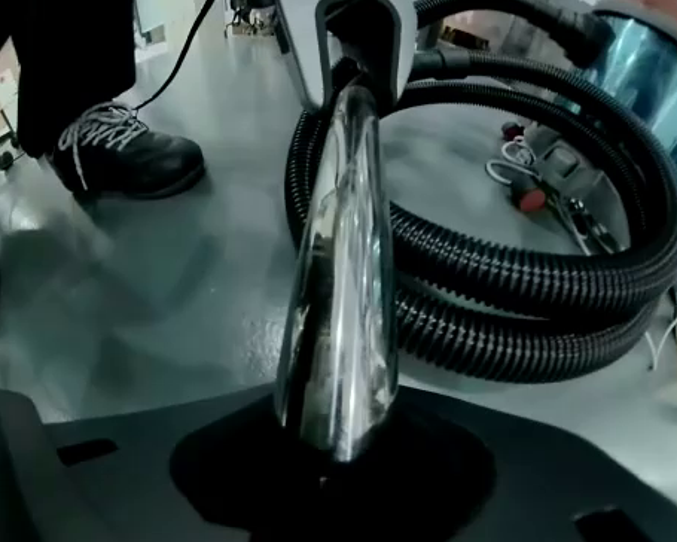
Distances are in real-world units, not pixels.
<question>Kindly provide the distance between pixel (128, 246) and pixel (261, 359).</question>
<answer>~19.2 centimeters</answer>
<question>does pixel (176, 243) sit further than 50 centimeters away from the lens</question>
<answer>nope</answer>
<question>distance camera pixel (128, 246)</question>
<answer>~18.5 centimeters</answer>
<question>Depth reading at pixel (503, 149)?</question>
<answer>~37.2 centimeters</answer>
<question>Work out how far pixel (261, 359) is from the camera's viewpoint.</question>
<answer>~14.6 centimeters</answer>
